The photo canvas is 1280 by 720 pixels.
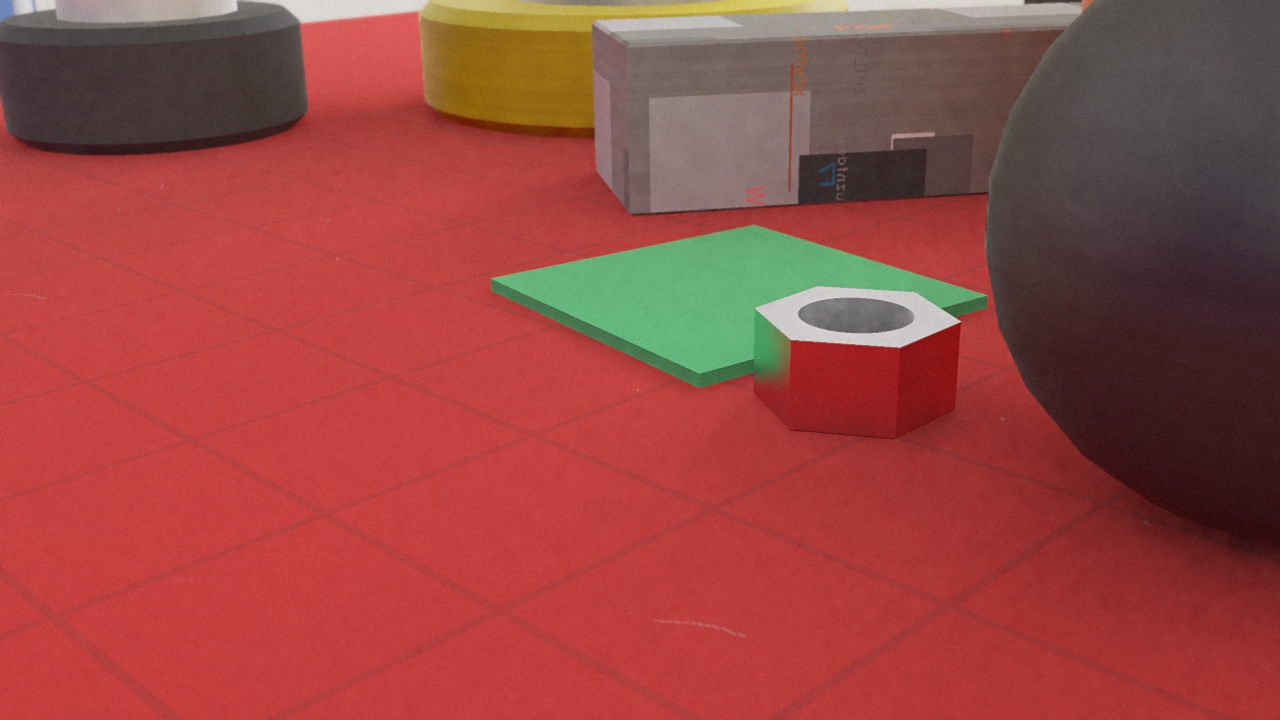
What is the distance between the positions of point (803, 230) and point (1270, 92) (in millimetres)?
173

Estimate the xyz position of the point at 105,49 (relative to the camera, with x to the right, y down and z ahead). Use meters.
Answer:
(-0.145, -0.084, 0.374)

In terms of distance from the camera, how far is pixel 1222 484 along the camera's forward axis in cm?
14.0

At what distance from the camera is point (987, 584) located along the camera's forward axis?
0.499 ft

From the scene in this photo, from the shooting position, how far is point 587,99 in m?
0.392

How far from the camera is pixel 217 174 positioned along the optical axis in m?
0.362

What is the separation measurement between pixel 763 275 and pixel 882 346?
74mm

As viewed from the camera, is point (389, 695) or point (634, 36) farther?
point (634, 36)

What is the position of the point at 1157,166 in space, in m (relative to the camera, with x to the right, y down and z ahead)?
(0.049, -0.018, 0.132)

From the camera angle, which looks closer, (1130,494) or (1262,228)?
(1262,228)

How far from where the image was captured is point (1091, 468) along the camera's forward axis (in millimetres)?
180

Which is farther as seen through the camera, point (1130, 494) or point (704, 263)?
point (704, 263)

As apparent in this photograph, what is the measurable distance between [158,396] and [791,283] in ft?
0.365

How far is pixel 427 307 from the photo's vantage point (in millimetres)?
250

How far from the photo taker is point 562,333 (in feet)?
0.772

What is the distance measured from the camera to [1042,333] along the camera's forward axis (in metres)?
0.148
